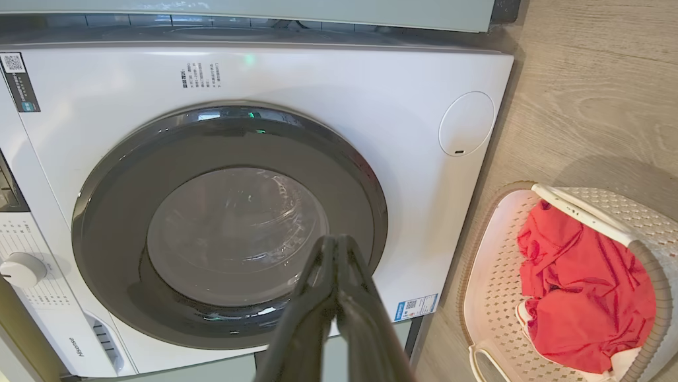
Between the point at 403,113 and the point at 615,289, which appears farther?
the point at 403,113

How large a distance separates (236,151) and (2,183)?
31.6 cm

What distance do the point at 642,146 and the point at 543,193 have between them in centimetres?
16.4

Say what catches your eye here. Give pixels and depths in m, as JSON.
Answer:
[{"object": "crumpled red garment", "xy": [585, 298], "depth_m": 0.388}, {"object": "white front-loading washing machine", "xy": [307, 80], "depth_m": 0.450}, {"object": "laundry basket", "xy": [677, 264], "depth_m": 0.275}, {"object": "wood-grain floor", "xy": [638, 53], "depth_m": 0.382}]

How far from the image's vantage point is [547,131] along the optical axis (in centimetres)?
51.3

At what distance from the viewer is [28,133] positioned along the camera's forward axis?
0.392 metres

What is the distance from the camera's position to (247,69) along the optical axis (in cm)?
42.2

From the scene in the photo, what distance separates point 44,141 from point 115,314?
0.950 ft

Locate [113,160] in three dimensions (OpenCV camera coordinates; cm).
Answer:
(-28.7, -3.8, 40.5)

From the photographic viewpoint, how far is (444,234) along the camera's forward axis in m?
0.675

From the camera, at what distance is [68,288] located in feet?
1.662

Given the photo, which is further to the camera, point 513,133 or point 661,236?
point 513,133

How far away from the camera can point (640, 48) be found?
1.247 feet

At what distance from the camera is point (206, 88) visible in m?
0.419

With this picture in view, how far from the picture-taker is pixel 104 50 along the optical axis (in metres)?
0.375

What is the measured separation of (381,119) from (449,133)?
0.434 ft

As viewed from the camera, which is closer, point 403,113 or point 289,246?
point 403,113

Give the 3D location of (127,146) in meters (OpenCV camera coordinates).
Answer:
(-0.268, -0.056, 0.402)
